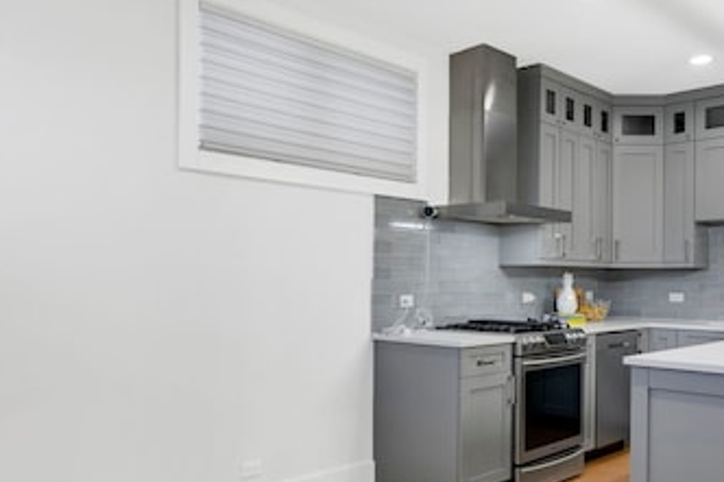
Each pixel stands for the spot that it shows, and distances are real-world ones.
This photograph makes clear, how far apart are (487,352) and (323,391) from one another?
3.03 ft

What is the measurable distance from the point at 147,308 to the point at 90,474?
733mm

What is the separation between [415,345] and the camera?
3807 millimetres

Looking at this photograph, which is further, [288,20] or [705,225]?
[705,225]

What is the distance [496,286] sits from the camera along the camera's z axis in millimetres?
4935

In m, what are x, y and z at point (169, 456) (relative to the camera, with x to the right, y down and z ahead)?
(-0.88, 0.99, 3.13)

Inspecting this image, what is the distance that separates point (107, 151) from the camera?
3.00m

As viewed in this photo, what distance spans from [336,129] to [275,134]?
0.43 m

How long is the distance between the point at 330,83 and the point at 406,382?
1730 mm

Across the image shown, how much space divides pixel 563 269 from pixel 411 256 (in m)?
1.86

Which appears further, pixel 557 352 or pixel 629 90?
pixel 629 90

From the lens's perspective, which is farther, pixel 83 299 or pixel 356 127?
pixel 356 127

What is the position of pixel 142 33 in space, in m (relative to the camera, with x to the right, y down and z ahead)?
(-0.97, -0.92, 3.14)

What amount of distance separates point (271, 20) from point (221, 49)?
34cm

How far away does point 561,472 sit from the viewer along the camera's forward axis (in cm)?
420

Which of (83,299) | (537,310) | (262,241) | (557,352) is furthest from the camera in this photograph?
(537,310)

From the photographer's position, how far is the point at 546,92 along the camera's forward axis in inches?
193

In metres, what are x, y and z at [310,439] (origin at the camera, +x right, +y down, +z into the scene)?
(-0.28, 1.08, 3.70)

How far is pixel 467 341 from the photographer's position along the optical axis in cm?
369

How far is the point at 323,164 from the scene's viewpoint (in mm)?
3854

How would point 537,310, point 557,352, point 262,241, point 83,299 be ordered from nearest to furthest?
point 83,299, point 262,241, point 557,352, point 537,310

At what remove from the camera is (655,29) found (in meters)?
4.14

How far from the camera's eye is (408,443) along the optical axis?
3.82 meters
